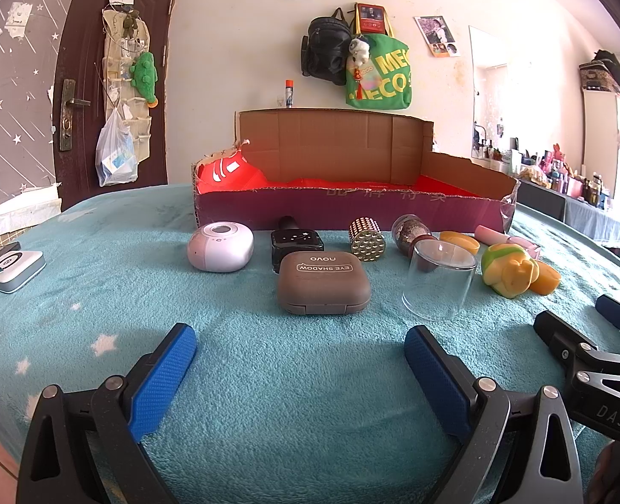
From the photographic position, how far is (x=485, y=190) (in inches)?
11.60

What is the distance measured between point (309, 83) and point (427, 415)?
138.3cm

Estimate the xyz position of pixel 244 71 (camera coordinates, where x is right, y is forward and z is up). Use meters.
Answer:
(-0.325, 1.086, 0.926)

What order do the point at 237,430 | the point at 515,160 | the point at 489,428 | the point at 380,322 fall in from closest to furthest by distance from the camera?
the point at 489,428
the point at 237,430
the point at 380,322
the point at 515,160

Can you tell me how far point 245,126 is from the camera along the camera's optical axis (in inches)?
16.62

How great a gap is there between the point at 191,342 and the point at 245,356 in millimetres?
24

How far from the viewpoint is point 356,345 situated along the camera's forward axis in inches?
4.35

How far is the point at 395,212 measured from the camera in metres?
0.24

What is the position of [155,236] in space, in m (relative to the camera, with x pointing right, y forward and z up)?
(-0.148, 0.222, 0.015)

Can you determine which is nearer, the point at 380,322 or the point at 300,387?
the point at 300,387

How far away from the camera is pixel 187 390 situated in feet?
0.27

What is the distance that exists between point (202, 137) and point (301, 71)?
2.044 ft

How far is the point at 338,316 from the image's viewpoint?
5.12 inches

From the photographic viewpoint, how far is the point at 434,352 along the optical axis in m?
0.08

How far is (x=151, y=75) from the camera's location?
31.06 inches

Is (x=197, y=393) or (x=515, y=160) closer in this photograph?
(x=197, y=393)

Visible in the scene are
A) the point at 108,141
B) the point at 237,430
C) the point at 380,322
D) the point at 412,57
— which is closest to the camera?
the point at 237,430

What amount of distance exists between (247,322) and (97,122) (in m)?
1.08

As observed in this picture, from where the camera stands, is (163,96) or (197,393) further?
(163,96)

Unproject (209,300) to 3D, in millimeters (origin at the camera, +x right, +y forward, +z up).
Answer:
(-56, 137, -27)

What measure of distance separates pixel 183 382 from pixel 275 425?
0.04 metres

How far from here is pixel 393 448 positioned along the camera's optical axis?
63mm

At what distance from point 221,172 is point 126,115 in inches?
36.54
